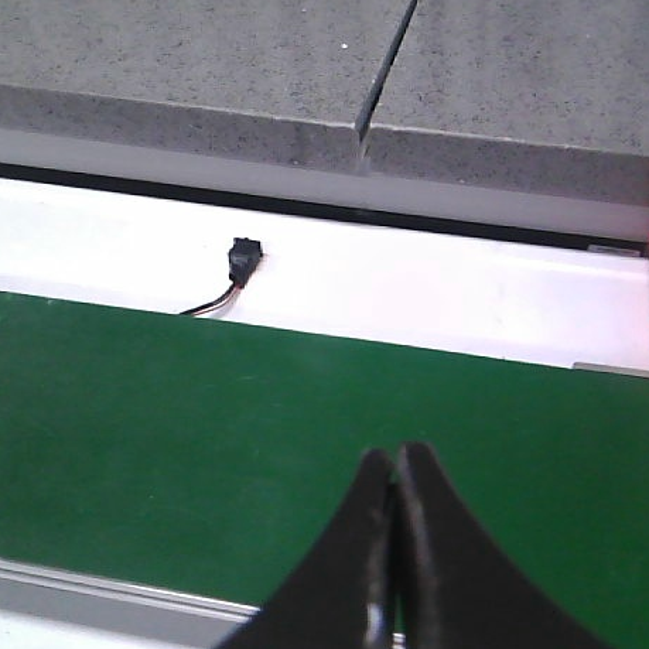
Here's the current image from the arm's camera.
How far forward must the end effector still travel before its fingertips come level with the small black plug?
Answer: approximately 0.401 m
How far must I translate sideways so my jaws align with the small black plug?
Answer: 0.114 m left
